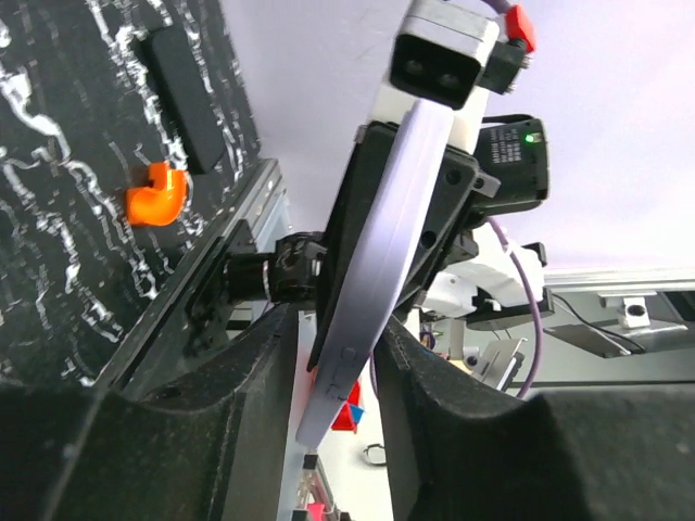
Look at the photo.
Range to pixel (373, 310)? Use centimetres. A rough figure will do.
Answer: 10 cm
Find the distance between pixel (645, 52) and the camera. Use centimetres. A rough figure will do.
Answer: 57 cm
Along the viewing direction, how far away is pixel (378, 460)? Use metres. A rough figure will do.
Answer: 2.32 m
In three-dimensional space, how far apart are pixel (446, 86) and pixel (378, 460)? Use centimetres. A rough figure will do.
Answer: 242 cm
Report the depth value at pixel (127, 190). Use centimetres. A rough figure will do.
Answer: 37 cm
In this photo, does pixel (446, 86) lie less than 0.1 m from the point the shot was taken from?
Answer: No
